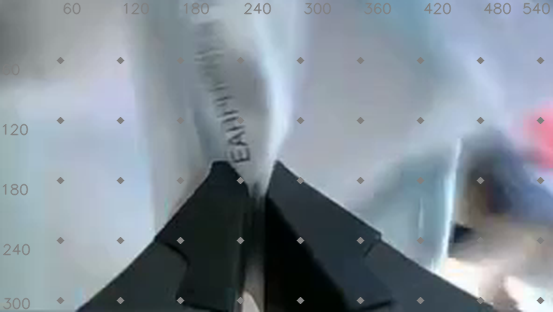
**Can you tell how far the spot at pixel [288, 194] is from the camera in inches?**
~3.6 inches

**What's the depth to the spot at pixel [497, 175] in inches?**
~21.0 inches

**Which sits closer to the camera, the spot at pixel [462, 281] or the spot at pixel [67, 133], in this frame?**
the spot at pixel [67, 133]

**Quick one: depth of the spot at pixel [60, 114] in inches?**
~12.8 inches

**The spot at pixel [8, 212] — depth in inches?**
~11.6 inches

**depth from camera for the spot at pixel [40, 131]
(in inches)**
~12.5 inches

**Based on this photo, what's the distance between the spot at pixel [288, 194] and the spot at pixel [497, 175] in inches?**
~18.8 inches

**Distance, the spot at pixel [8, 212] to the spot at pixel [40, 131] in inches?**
~1.9 inches

